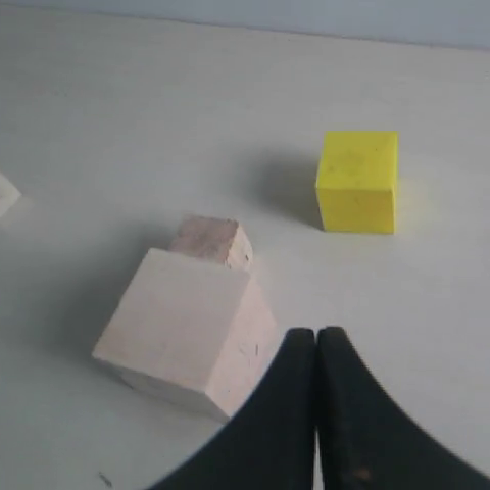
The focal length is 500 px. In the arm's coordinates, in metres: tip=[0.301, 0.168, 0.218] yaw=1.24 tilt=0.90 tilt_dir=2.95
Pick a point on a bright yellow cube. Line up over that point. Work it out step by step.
Bright yellow cube: pixel (359, 181)
Where the gripper would land: (366, 467)
Error right in the image ≈ 0.008 m
Error up in the image ≈ 0.194 m
Image right, in the arm's axes = (cos(yaw), sin(yaw)) = (cos(1.24), sin(1.24)) = (0.325, 0.946)
Image up, in the arm's axes = (-sin(yaw), cos(yaw)) = (-0.946, 0.325)
Move = error right × image right + error up × image up = 0.008 × (0.325, 0.946) + 0.194 × (-0.946, 0.325) = (-0.181, 0.071) m
New position = tip + move = (0.301, 0.168) + (-0.181, 0.071) = (0.120, 0.239) m
Length of the move = √((-0.181)² + 0.071²) = 0.194 m
Lined up already (within 0.02 m)? 0.194 ≥ 0.02, so no
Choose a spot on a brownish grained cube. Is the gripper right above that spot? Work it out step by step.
Brownish grained cube: pixel (211, 242)
Where the gripper would land: (366, 467)
Error right in the image ≈ -0.108 m
Error up in the image ≈ 0.154 m
Image right, in the arm's axes = (cos(yaw), sin(yaw)) = (cos(1.24), sin(1.24)) = (0.325, 0.946)
Image up, in the arm's axes = (-sin(yaw), cos(yaw)) = (-0.946, 0.325)
Move = error right × image right + error up × image up = -0.108 × (0.325, 0.946) + 0.154 × (-0.946, 0.325) = (-0.181, -0.052) m
New position = tip + move = (0.301, 0.168) + (-0.181, -0.052) = (0.120, 0.116) m
Length of the move = √((-0.181)² + (-0.052)²) = 0.188 m
Lined up (within 0.02 m)? 0.188 ≥ 0.02, so no
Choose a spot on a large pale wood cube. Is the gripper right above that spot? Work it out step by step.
Large pale wood cube: pixel (181, 325)
Where the gripper would land: (366, 467)
Error right in the image ≈ -0.108 m
Error up in the image ≈ 0.075 m
Image right, in the arm's axes = (cos(yaw), sin(yaw)) = (cos(1.24), sin(1.24)) = (0.325, 0.946)
Image up, in the arm's axes = (-sin(yaw), cos(yaw)) = (-0.946, 0.325)
Move = error right × image right + error up × image up = -0.108 × (0.325, 0.946) + 0.075 × (-0.946, 0.325) = (-0.106, -0.078) m
New position = tip + move = (0.301, 0.168) + (-0.106, -0.078) = (0.195, 0.090) m
Length of the move = √((-0.106)² + (-0.078)²) = 0.132 m
Lined up (within 0.02 m)? 0.132 ≥ 0.02, so no
